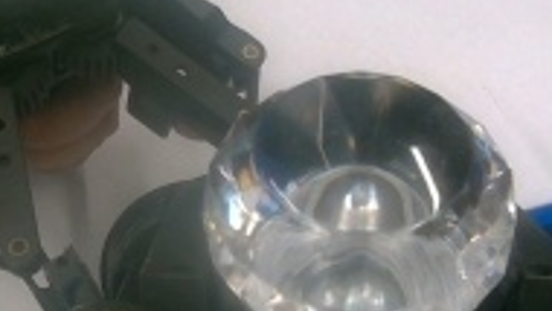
camera-to-spot at pixel (x=527, y=196) distance (inches): 11
nearer to lens (the spot at pixel (x=167, y=297) / the spot at pixel (x=111, y=167)): spot at pixel (x=167, y=297)
front-most of the spot at pixel (x=489, y=10), the spot at pixel (x=149, y=164): spot at pixel (x=149, y=164)
the spot at pixel (x=65, y=152) depth value (inches): 9
the spot at pixel (x=155, y=292) distance from lens (inches): 3
distance the spot at pixel (x=527, y=196) to the spot at pixel (x=111, y=167) (inches): 8
